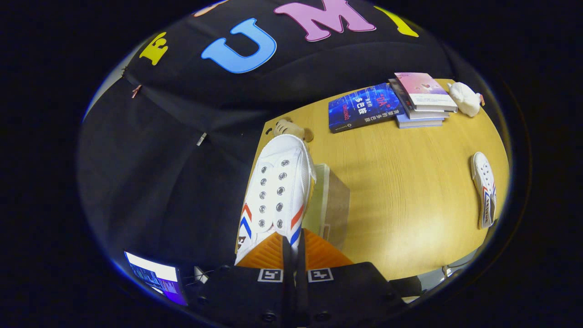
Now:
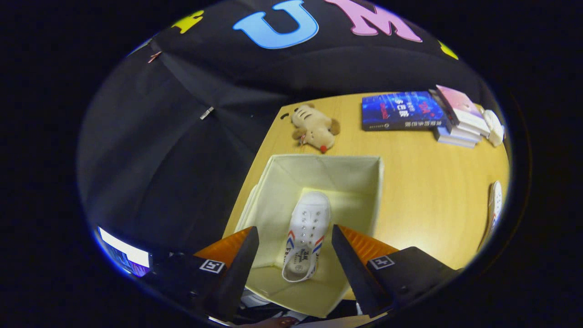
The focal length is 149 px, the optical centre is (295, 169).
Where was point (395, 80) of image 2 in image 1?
[357, 78]
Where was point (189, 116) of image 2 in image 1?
[186, 144]
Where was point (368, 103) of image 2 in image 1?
[333, 107]
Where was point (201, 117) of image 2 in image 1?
[197, 144]
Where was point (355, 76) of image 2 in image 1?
[320, 84]
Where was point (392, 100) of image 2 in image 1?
[353, 99]
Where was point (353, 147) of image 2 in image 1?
[325, 149]
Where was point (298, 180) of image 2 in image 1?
hidden
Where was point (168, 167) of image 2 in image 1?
[178, 191]
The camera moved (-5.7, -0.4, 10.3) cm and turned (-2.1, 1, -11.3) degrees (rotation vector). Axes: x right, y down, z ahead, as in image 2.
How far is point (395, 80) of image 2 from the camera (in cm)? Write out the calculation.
In image 1: (357, 78)
Lens distortion: too large to triangulate
Depth ≈ 42.1 cm
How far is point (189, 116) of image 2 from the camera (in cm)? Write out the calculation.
In image 1: (186, 144)
Lens distortion: too large to triangulate
Depth ≈ 66.4 cm
